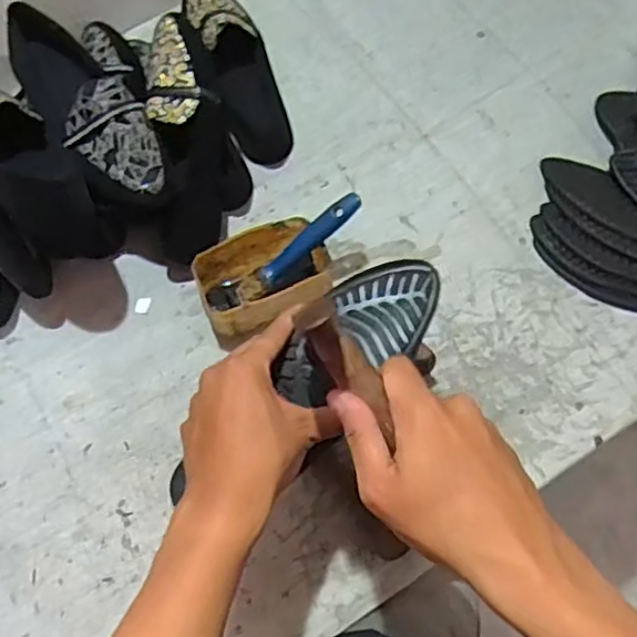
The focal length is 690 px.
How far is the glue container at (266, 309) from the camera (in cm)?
67.0
